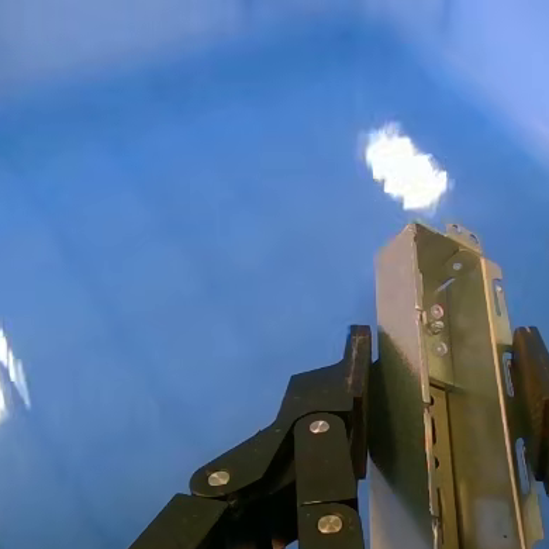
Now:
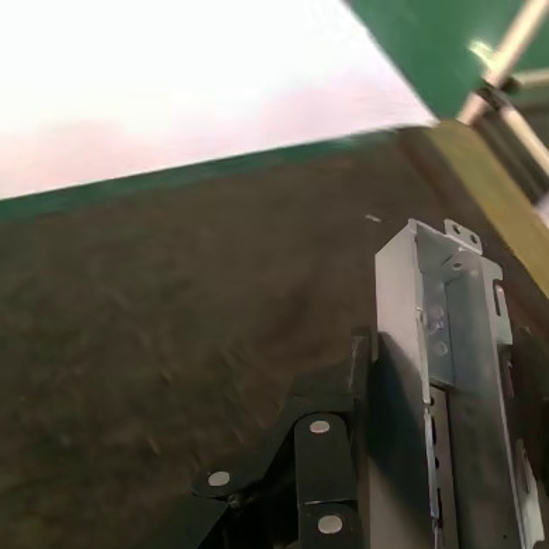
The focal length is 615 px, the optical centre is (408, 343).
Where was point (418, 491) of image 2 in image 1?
moved
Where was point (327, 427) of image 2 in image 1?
on the gripper
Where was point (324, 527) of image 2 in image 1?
on the gripper
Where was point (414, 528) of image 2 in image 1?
moved
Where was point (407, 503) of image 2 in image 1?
moved
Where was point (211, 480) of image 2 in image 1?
on the gripper
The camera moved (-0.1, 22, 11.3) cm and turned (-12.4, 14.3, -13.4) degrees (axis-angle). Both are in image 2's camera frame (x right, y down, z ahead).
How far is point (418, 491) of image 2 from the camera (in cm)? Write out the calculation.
In image 1: it moved, so can't triangulate
Depth by eye ≈ 13.8 cm
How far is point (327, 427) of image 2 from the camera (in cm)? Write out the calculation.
In image 1: it moves with the camera, so can't triangulate
Depth by eye ≈ 12.0 cm
